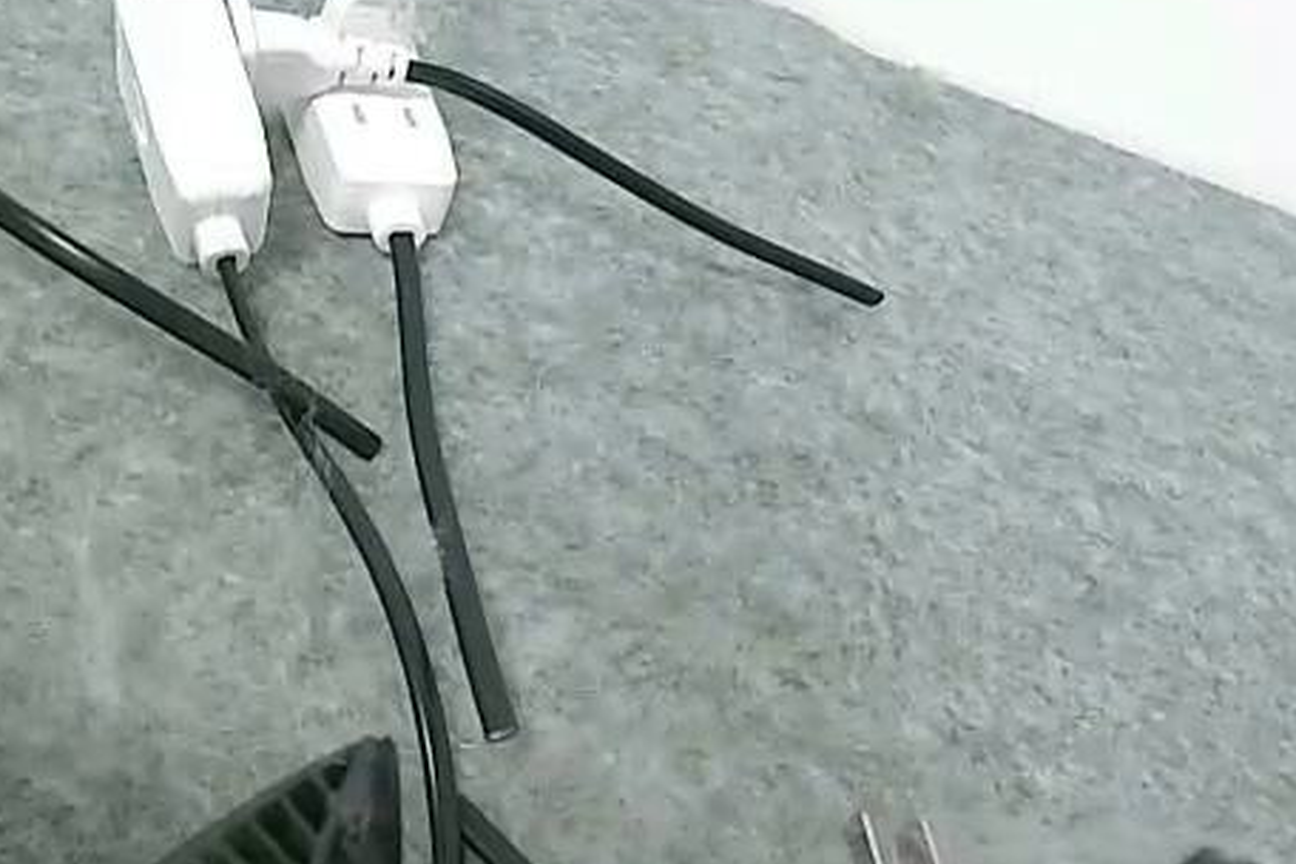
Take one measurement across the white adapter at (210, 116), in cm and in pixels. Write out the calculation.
Physical size: about 2.4 cm
Opposite edges: (137, 139), (256, 103)
Size in the image = sqrt((256 - 137)^2 + (139 - 103)^2) = 124 px
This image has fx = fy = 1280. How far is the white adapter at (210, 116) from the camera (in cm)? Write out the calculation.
Distance = focal length * physical size / size in the image = 1280 * 2.4 / 124 = 24.8 cm
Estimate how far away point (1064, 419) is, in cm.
29.1
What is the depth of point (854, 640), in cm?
23.8
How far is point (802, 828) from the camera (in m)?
0.212
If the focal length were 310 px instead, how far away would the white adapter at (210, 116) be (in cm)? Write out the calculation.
Distance = focal length * physical size / size in the image = 310 * 2.4 / 124 = 6.0 cm
